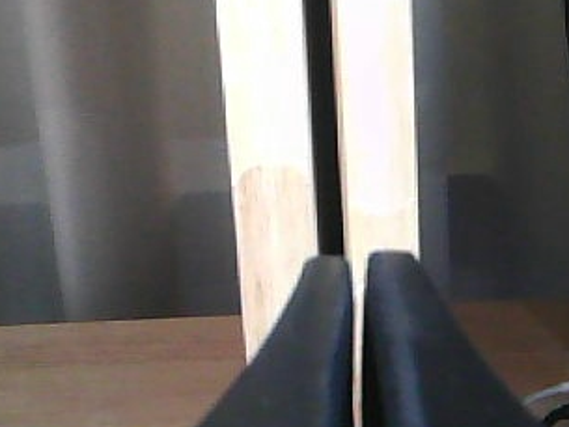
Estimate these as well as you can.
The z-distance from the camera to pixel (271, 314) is 22 centimetres.
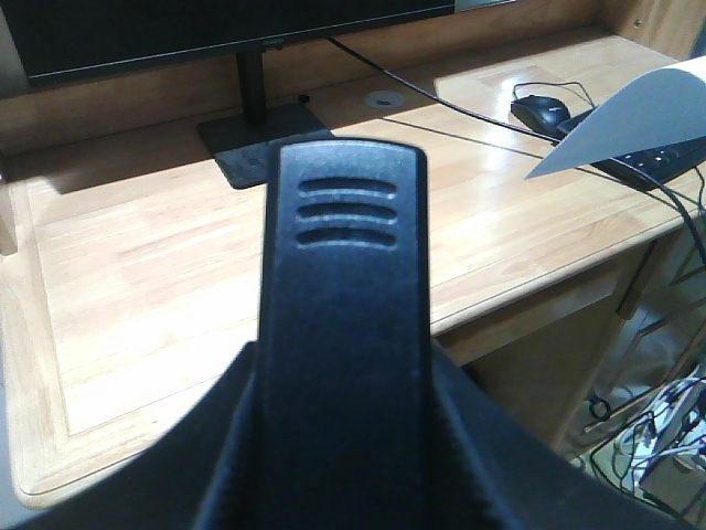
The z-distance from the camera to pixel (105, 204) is 66 centimetres.
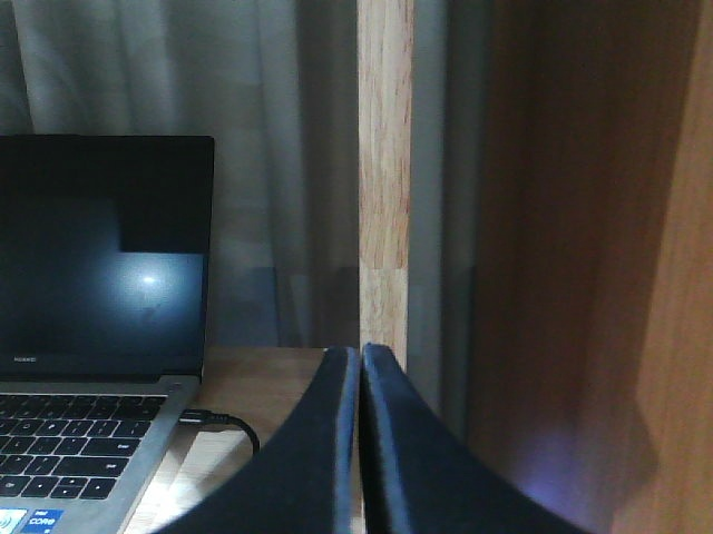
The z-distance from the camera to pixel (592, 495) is 37 centimetres.
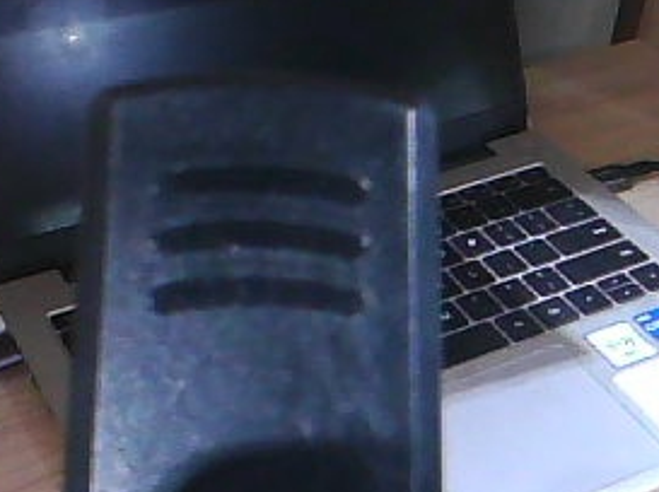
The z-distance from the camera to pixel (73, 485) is 9 centimetres.
